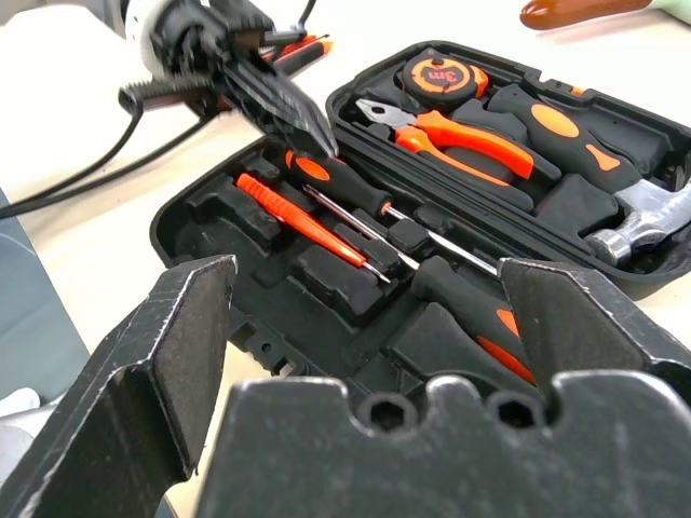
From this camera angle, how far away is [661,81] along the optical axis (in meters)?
0.343

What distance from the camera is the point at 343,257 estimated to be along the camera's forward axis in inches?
9.35

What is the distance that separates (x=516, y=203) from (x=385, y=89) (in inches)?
5.73

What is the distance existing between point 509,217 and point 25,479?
0.234 metres

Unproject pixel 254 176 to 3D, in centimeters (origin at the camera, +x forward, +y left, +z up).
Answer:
(28.7, 5.8, 5.2)

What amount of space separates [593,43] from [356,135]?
10.23 inches

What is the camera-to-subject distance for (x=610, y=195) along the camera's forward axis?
248 millimetres

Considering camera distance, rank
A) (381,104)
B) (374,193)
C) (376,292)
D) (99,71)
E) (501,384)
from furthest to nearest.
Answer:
(99,71)
(381,104)
(374,193)
(376,292)
(501,384)

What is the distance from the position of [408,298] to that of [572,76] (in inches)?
10.49

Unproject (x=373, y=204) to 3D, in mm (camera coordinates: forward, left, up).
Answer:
(260, -19, 30)

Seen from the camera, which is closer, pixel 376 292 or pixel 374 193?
pixel 376 292

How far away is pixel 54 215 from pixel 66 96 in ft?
0.546

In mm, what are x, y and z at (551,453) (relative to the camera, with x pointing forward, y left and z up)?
(43, -21, -20)

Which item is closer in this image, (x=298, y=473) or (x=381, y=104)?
(x=298, y=473)

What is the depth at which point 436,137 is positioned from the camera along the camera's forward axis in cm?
29.4

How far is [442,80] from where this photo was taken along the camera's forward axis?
1.068ft

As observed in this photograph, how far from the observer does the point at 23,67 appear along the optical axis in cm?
45.3

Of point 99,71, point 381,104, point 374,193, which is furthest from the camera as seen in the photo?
point 99,71

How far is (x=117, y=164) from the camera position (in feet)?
1.101

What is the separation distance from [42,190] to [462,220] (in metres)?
0.307

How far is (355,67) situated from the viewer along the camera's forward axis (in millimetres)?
394

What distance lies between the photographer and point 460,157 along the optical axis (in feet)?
0.929

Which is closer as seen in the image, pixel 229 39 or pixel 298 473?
pixel 298 473
